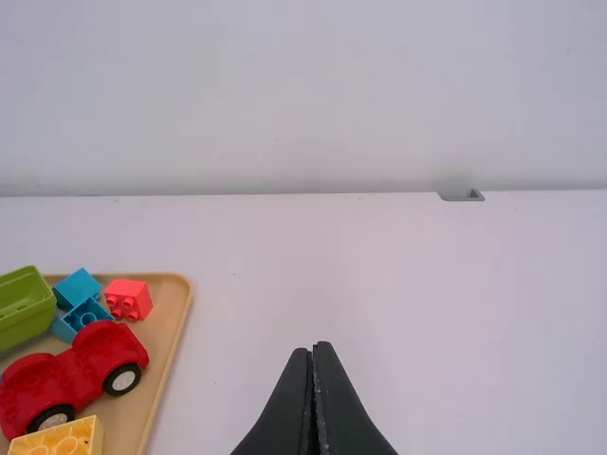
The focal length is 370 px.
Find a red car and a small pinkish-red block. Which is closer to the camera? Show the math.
Red car: at (81, 372), depth ~ 27.0 cm
Small pinkish-red block: at (127, 300), depth ~ 32.9 cm
Depths: 27.0 < 32.9
Closer: red car
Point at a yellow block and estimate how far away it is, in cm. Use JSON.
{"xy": [57, 440], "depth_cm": 23.5}
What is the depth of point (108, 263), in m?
0.420
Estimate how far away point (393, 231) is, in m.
0.479
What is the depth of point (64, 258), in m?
0.426
